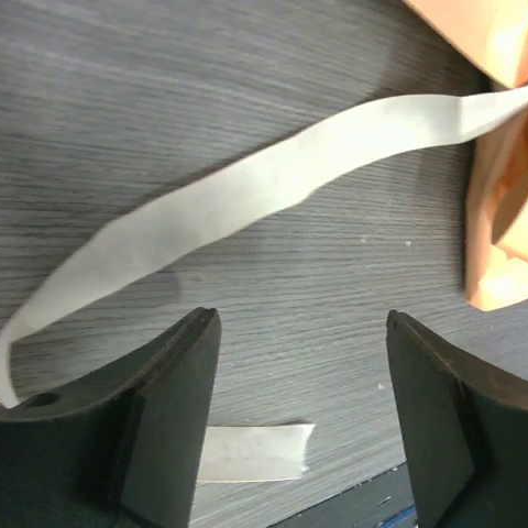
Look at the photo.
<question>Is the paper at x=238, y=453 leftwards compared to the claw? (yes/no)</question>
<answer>Yes.</answer>
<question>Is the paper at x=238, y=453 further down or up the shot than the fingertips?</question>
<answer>Down.</answer>
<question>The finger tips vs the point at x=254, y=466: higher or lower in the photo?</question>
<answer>Higher.</answer>
